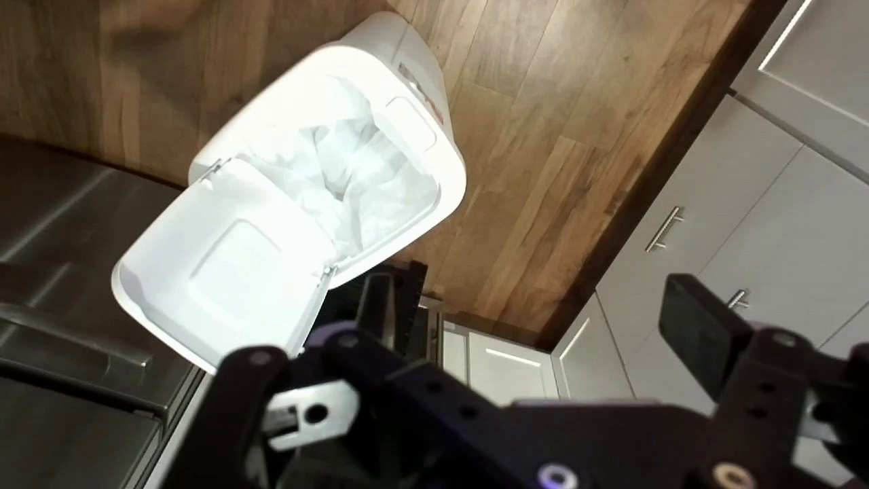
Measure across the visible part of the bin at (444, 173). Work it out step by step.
Real size ≈ 32.5 cm
Edge pixels: (227, 123), (363, 273)
Size in the image = sqrt((363 - 227)^2 + (273 - 123)^2) = 202 px
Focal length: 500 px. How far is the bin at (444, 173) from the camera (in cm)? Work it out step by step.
Distance from the camera = focal length * real size / size in the image = 500 * 32.5 / 202 = 80.4 cm
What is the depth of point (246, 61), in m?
1.23
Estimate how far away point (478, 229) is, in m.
1.46
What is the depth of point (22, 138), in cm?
135.6
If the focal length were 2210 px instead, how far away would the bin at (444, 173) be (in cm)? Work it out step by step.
Distance from the camera = focal length * real size / size in the image = 2210 * 32.5 / 202 = 355.6 cm
